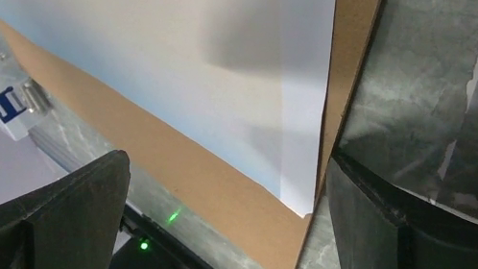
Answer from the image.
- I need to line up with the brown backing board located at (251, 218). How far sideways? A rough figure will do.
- Roughly 1 centimeter right.
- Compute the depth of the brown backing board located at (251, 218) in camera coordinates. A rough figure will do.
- It's about 24 centimeters away.
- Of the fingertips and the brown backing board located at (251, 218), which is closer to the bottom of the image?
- The brown backing board located at (251, 218) is nearer the bottom of the image than the fingertips.
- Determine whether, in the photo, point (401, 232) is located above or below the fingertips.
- Point (401, 232) appears below the fingertips in the photo.
